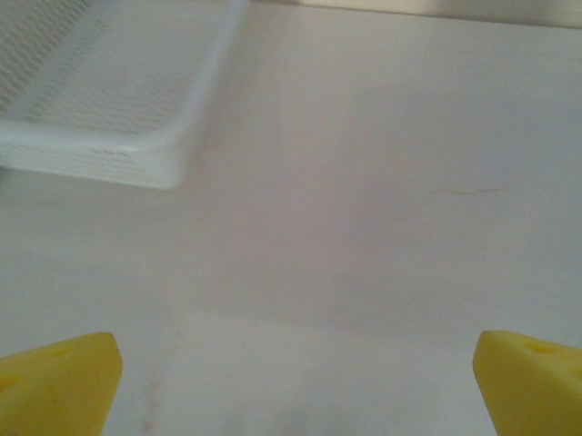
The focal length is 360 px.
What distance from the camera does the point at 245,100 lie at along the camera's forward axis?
38.9 cm

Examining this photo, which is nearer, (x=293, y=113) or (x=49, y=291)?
(x=49, y=291)

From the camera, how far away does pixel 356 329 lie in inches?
10.45

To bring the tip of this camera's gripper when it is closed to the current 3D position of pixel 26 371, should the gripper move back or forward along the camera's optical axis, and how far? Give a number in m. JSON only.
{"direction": "back", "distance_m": 0.022}

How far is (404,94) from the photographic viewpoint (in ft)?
1.303

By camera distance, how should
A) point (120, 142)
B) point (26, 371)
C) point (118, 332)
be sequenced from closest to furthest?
point (26, 371) < point (120, 142) < point (118, 332)

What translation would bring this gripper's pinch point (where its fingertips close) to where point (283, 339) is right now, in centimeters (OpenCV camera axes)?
(-0.8, 5.4, 16.8)

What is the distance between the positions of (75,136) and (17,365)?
0.190 meters

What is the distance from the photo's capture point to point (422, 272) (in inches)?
11.36

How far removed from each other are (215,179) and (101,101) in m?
0.168

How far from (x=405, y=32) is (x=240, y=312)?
40.6 centimetres

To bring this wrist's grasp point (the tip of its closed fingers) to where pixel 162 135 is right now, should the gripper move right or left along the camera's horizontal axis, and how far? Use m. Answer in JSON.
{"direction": "left", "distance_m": 0.084}

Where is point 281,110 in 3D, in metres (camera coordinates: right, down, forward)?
(-0.011, -0.115, 0.383)

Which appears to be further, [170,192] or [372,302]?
[170,192]

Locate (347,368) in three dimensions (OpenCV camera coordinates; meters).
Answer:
(0.040, 0.106, 0.251)

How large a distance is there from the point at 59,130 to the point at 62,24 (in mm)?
274

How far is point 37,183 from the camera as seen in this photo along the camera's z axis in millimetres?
331

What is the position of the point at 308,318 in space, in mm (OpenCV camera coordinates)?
(13, 76, 269)

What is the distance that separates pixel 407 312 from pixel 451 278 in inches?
1.92

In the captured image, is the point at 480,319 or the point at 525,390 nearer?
the point at 525,390

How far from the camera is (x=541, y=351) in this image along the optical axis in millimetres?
77

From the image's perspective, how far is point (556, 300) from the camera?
27.7 cm

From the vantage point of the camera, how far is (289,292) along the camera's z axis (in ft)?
0.917

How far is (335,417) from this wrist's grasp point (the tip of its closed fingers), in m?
0.175

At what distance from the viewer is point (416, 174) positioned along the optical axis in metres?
0.339

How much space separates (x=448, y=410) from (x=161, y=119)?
1.172 ft

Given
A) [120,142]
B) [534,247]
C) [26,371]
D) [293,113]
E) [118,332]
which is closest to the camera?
[26,371]
